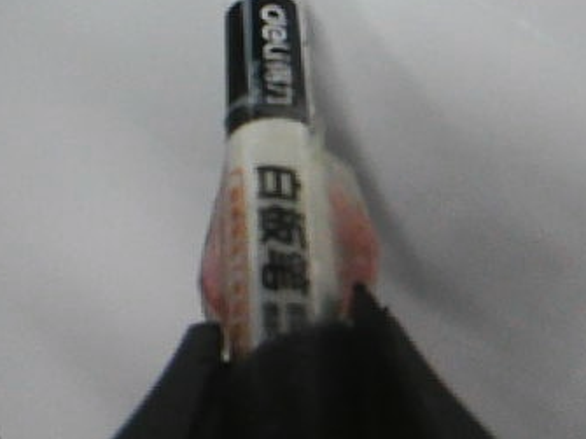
Input: depth from camera for the marker at (265, 104)
Use centimetres. Format: JSON
Output: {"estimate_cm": 13.7}
Input: Give me the range from the camera to the point at (436, 354). Use centimetres. Format: JSON
Output: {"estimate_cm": 18.6}
Input: How far away does the point at (51, 79) sit from the point where this was shot in centimetres? Format: JSON
Output: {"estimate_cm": 22.4}
Input: Figure out whether the point at (448, 37) or the point at (319, 338) is nearer the camera. Format: JSON
Output: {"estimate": "point at (319, 338)"}
